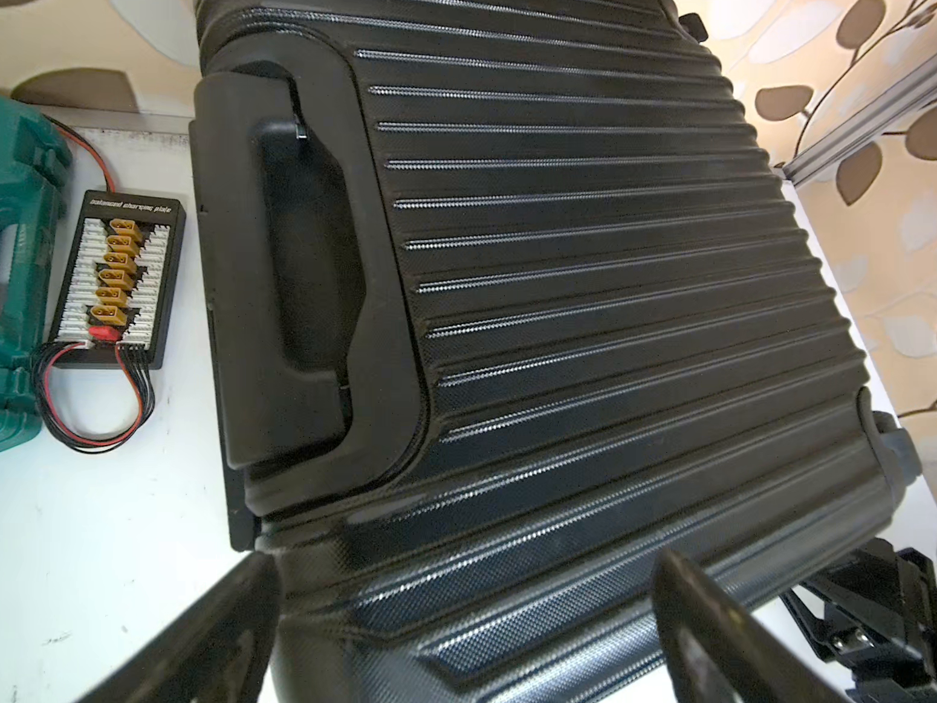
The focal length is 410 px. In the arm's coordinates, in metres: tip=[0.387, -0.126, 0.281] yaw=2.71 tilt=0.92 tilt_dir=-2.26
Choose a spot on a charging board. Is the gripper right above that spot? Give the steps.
Charging board: pixel (118, 275)
Where the gripper would land: (421, 557)
Error right in the picture ≈ -0.203 m
Error up in the picture ≈ 0.175 m
Picture right, in the arm's axes = (cos(yaw), sin(yaw)) = (cos(2.71), sin(2.71)) = (-0.908, 0.418)
Picture up, in the arm's axes = (-sin(yaw), cos(yaw)) = (-0.418, -0.908)
Move = error right * picture right + error up * picture up = -0.203 * (-0.908, 0.418) + 0.175 * (-0.418, -0.908) = (0.111, -0.244) m
Target = tip + move = (0.387, -0.126) + (0.111, -0.244) = (0.498, -0.370) m
Distance to move = sqrt(0.111^2 + (-0.244)^2) = 0.268 m
Lined up (within 0.02 m)? 0.268 >= 0.02, so no
